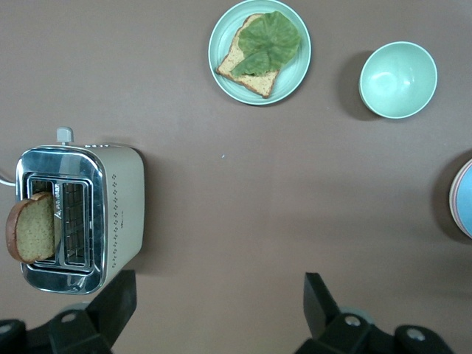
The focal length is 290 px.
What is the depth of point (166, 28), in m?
0.578
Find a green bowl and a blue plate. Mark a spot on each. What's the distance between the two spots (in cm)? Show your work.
Green bowl: pixel (399, 75), depth: about 54.6 cm
Blue plate: pixel (292, 74), depth: about 56.6 cm
Gap in the image plane: about 20.3 cm
Depth gap = 56.6 - 54.6 = 2.0 cm
Distance = sqrt(gap in the image plane^2 + depth gap^2) = sqrt(20.3^2 + 2.0^2) = 20.4 cm
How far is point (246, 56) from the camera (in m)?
0.551
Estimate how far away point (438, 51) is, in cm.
55.1
